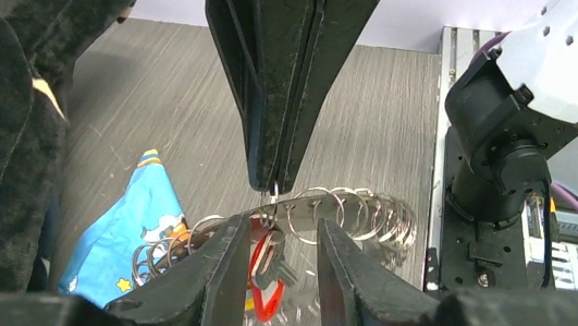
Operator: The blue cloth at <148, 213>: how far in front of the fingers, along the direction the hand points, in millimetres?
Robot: 151 millimetres
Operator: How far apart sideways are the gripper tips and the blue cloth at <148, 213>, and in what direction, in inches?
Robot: left: 5.2 inches
